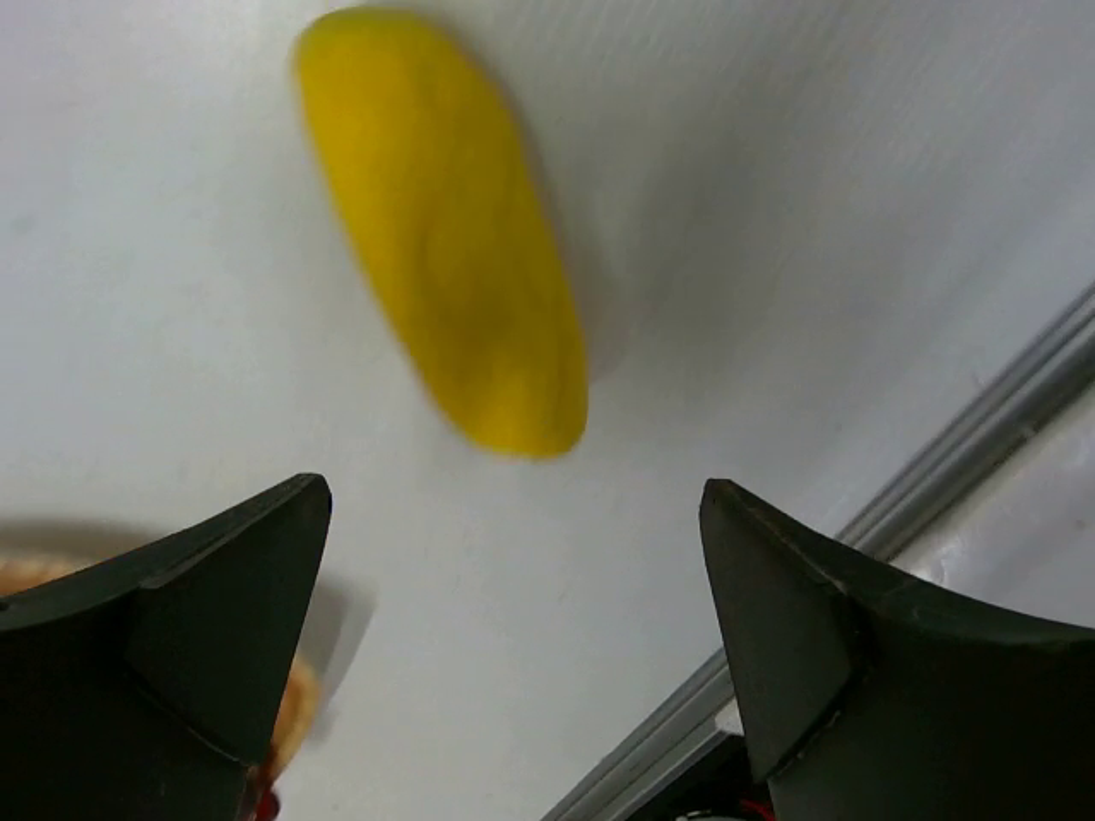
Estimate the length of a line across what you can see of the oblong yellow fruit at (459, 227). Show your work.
Actual span ≈ 4.8 cm
Endpoints: (362, 262), (540, 200)
Span in pixels = sqrt((540 - 362)^2 + (262 - 200)^2) = 188 px
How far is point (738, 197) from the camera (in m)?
0.189
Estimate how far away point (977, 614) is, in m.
0.073
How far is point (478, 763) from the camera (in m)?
0.402
